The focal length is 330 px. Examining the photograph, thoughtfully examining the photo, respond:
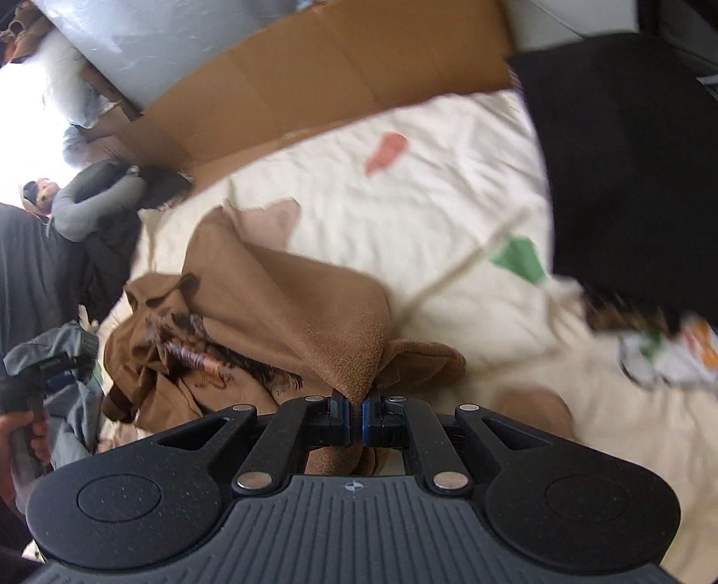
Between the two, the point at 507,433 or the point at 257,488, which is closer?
the point at 257,488

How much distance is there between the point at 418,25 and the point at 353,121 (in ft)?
0.68

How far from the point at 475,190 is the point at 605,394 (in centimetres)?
24.3

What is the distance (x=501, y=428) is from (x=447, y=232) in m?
0.27

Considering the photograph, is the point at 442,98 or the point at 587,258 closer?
the point at 587,258

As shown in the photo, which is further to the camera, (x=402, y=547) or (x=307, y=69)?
(x=307, y=69)

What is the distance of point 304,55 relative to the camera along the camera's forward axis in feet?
1.29

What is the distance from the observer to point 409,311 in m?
0.30

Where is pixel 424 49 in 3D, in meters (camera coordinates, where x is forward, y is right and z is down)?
(0.328, 0.090, -0.335)

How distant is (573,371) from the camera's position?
0.21 m

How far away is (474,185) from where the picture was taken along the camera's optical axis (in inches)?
13.00

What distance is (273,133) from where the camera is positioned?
1.898 feet

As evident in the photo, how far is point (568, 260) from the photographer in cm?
21.6

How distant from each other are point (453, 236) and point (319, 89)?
1.161 feet

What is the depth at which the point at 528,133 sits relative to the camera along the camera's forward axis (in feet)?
1.05

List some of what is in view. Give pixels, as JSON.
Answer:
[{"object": "brown shirt", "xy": [287, 314]}]

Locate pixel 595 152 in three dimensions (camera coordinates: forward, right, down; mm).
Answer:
(188, 189, -121)

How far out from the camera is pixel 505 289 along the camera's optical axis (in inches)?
10.53
